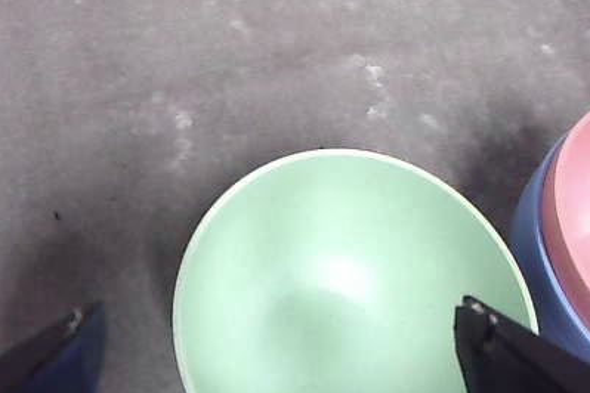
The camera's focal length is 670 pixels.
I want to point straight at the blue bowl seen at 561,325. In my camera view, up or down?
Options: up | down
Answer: down
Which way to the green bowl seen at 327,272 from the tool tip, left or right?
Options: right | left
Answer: right
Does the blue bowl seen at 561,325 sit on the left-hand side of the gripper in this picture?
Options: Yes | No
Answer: No
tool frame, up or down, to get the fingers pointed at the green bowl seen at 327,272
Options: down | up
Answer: down
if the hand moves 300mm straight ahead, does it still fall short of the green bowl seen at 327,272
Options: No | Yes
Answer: No
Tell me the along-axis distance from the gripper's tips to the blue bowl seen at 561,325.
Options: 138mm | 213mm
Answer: 138mm
